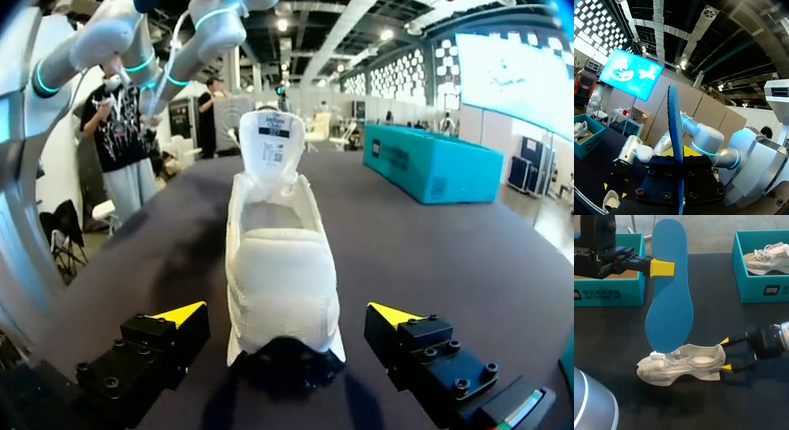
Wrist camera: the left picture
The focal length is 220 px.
Quick one: depth of the shoe at pixel 282,261? (in centimetres) Tell me briefly.
=> Roughly 9.2 cm.
farther from camera: point 264,50 than point 436,150? True or false?
=> True
Tell me the distance from the viewpoint to point 330,383. (in centimetres) Answer in a sentence.
=> The camera is 12.6 cm from point 330,383.
